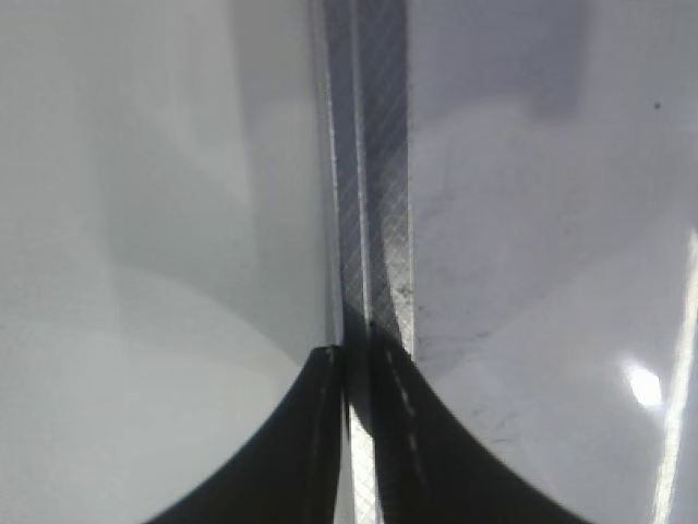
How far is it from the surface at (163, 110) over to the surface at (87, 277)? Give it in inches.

1.4 in.

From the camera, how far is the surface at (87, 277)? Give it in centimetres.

10.7 cm.

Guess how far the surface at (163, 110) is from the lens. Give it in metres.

0.099 m.

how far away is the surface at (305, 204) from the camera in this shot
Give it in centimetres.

10.9 cm.

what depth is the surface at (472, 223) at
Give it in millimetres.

112 mm.

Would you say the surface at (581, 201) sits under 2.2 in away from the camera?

No.

